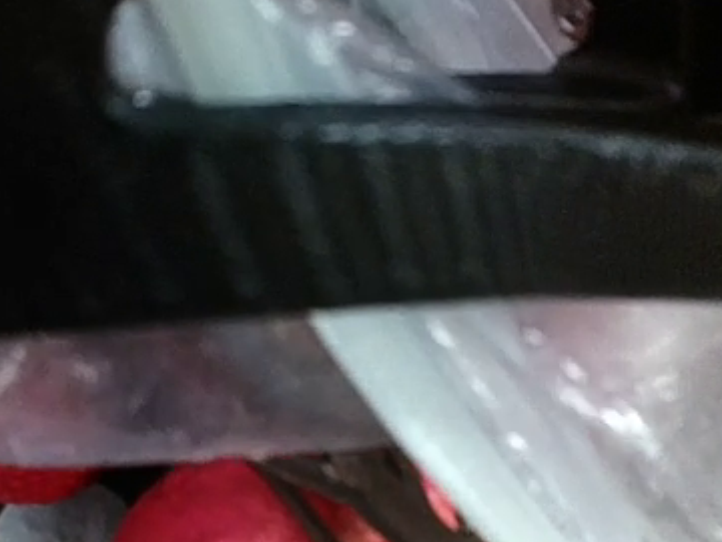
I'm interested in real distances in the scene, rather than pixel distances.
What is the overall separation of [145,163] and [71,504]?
0.109 m

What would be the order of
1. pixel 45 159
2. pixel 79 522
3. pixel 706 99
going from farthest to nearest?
1. pixel 79 522
2. pixel 706 99
3. pixel 45 159

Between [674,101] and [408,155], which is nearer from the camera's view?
[408,155]

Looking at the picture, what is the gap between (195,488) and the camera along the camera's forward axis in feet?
0.295

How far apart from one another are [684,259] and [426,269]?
1.5cm

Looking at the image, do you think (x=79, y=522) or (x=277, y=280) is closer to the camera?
(x=277, y=280)

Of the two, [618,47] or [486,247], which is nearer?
[486,247]

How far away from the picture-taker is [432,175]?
1.17 inches

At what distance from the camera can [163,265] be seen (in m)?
0.028

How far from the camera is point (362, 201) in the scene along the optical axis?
2.9 centimetres

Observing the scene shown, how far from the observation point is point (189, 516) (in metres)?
0.086

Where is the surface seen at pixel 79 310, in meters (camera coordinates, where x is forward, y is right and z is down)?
(0.028, -0.012, 0.002)

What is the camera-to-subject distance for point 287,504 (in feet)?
0.277

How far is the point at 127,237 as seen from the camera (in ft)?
0.089

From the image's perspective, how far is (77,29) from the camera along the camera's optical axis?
0.023 m

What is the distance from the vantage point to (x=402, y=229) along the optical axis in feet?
0.101

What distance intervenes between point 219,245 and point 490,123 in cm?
1.3

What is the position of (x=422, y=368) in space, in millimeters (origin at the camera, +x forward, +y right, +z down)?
(39, 4, 6)

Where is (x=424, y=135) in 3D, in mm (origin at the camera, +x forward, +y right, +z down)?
(29, 3, -6)

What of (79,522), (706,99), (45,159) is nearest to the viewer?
(45,159)
